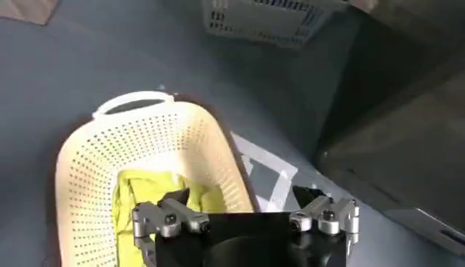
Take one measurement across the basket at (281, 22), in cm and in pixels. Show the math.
Real span: about 39.7 cm
Edges: (204, 23), (325, 23)
Span in the image = 325 - 204 = 121 px
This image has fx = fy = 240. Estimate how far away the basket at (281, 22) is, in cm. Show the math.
Depth = focal length * real span / span in the image = 240 * 39.7 / 121 = 78.7 cm
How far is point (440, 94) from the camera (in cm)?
34.5
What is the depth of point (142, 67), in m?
0.755
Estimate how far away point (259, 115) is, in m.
0.744
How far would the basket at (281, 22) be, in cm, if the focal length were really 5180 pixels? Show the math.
Depth = focal length * real span / span in the image = 5180 * 39.7 / 121 = 1699.6 cm
